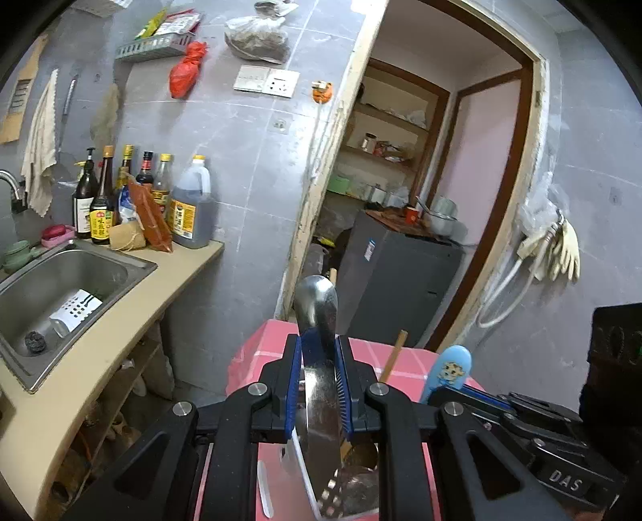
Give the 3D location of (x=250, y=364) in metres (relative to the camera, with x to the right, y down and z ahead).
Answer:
(-0.103, 0.133, 0.360)

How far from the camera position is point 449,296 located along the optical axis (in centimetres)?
120.8

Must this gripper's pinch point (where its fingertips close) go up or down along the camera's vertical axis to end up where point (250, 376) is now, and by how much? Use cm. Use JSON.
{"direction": "down", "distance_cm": 10.9}

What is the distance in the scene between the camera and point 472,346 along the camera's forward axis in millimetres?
885

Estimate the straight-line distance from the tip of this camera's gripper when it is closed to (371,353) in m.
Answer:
0.338

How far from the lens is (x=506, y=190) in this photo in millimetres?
707

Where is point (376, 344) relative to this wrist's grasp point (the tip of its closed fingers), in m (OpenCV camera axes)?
(0.121, 0.099, 0.351)

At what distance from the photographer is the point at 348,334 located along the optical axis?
130.1 centimetres

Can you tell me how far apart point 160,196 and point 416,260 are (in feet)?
3.605

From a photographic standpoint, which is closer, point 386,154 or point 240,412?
point 240,412

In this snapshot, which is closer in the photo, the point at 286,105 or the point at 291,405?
the point at 291,405

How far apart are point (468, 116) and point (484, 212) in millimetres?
832

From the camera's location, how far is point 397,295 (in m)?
1.207

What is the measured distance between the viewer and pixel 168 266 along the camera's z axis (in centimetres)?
50.6

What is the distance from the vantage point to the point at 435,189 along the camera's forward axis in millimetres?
1623

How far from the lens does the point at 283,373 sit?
8.9 centimetres

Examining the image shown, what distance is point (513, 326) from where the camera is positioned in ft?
2.319

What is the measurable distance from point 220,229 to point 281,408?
0.705 m

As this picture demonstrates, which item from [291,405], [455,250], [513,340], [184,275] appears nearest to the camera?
[291,405]

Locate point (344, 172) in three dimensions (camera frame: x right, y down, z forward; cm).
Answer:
(22.5, -86.7, 186.3)

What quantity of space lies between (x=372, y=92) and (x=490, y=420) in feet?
7.210

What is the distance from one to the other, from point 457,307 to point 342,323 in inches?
26.19

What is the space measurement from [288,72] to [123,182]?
0.546 metres

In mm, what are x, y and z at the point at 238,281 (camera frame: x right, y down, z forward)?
(-253, 6, 766)

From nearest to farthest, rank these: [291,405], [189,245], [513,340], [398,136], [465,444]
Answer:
[465,444]
[291,405]
[189,245]
[513,340]
[398,136]

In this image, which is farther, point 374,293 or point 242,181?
point 374,293

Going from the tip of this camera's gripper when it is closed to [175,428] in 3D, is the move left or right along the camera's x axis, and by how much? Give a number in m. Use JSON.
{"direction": "left", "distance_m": 0.043}
